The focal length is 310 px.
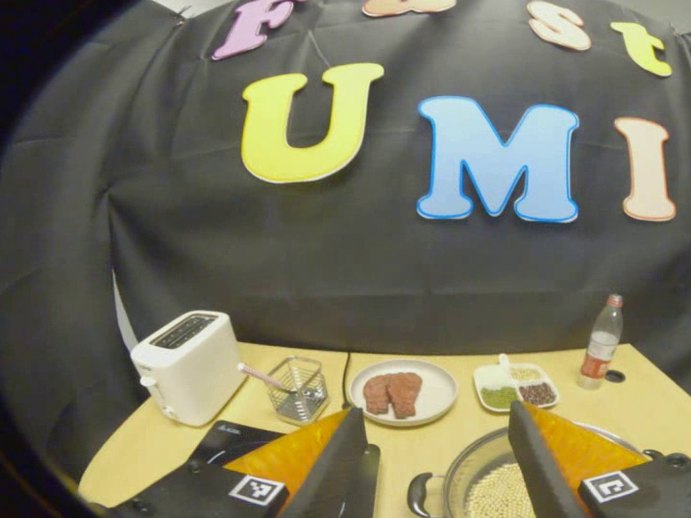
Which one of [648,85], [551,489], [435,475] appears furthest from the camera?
[648,85]

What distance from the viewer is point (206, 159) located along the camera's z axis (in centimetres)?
71.2

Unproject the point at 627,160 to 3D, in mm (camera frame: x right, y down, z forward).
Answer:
(654, -298, 474)

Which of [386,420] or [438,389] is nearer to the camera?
[386,420]

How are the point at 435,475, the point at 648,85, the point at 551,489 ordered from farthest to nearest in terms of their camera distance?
the point at 648,85, the point at 435,475, the point at 551,489

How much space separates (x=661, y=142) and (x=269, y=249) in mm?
1076

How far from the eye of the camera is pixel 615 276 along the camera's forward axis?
1.734 ft

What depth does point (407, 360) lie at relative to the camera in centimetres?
62.8

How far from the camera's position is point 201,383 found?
0.488m

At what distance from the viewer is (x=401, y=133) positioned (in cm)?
62.2

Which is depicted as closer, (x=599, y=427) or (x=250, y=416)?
(x=599, y=427)

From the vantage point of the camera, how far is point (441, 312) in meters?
0.671

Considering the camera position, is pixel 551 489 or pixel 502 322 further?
pixel 502 322

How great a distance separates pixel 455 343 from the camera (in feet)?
2.221

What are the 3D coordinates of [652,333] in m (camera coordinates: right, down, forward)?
(0.830, 0.237, 0.506)

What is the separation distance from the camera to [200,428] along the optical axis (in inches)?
18.22

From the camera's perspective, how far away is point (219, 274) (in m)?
0.771

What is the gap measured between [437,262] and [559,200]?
0.326 meters

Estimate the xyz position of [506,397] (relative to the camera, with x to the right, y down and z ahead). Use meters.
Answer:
(0.286, 0.298, 0.461)

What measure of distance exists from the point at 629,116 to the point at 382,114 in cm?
64.5

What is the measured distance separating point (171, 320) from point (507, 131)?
1.080 m

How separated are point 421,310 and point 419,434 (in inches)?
12.97

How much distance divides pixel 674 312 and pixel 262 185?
1184mm
